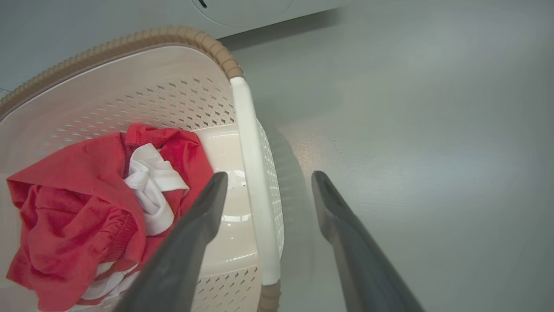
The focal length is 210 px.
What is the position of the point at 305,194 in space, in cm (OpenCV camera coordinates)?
(3.2, 2.5, 23.8)

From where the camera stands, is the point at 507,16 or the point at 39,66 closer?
the point at 507,16

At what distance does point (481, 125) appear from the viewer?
0.657 ft

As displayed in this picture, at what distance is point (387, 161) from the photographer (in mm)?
220

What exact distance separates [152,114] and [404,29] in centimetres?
28.8

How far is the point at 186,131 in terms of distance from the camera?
0.244 meters

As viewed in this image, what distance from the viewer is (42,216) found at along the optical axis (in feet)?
0.625

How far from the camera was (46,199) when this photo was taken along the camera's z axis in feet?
0.641

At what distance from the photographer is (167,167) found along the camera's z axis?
225 millimetres

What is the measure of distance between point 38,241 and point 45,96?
0.431 feet

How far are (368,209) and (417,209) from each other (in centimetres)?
4.5

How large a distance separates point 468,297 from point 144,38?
34.2 cm

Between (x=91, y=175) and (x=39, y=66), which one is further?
(x=39, y=66)

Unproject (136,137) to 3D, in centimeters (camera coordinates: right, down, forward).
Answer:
(-15.1, -3.8, 23.0)

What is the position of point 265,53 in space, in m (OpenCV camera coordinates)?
(-0.015, -0.151, 0.272)

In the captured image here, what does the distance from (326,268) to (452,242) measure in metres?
0.120

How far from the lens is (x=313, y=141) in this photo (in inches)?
9.61

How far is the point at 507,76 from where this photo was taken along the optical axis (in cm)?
19.8

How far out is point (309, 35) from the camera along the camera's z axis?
258 millimetres

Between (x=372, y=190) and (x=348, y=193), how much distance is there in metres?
0.024
